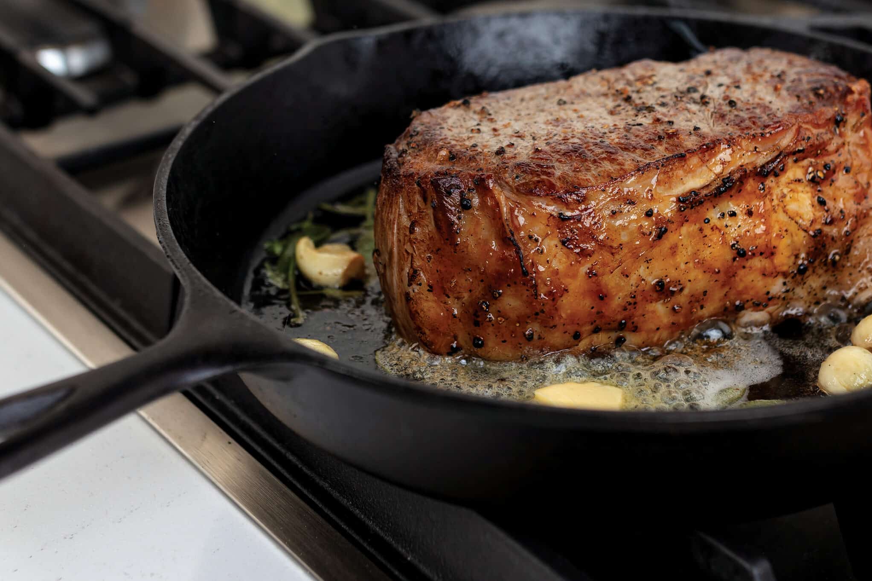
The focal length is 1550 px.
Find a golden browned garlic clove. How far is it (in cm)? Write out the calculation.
Position in the image: (580, 396)
Edge pixels: (533, 394), (623, 397)
Size in pixels = √((623 - 533)² + (397 - 394)²) = 90 px
Physical size ≈ 2.7 cm
Depth = focal length · physical size / size in pixels = 1550 · 2.7 / 90 = 46.5 cm
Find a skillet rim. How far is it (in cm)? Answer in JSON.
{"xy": [633, 419], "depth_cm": 37.4}
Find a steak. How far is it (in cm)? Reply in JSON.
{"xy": [633, 204], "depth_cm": 48.7}
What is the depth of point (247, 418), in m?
0.485
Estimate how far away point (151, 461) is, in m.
0.479
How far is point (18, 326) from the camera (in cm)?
53.5
